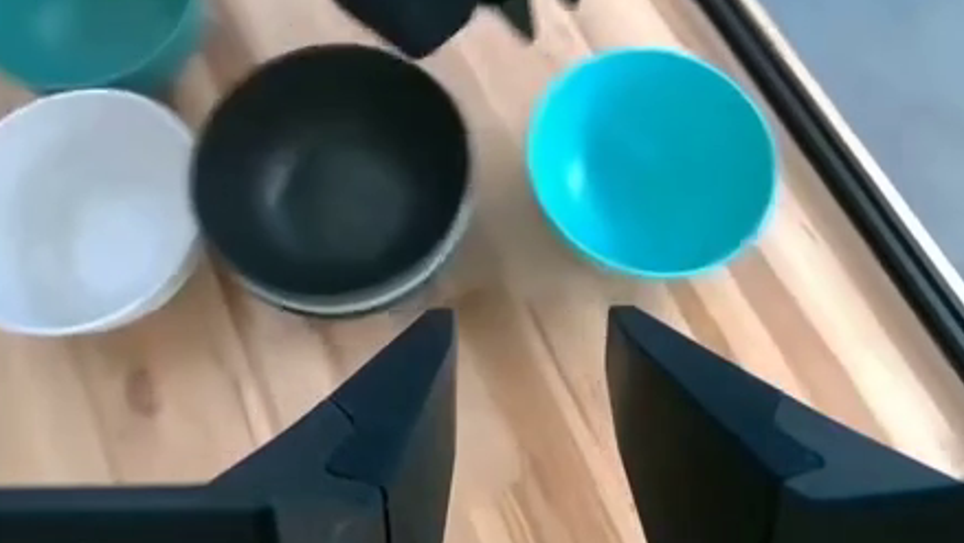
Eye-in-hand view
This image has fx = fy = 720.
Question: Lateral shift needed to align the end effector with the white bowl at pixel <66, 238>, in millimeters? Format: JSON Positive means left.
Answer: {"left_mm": 274}

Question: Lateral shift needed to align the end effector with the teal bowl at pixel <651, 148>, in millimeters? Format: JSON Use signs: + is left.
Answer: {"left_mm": -111}

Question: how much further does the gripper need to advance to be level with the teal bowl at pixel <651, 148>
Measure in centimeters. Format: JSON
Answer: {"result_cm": 37.9}

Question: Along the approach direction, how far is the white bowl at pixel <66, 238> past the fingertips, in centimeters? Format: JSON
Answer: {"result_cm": 33.2}

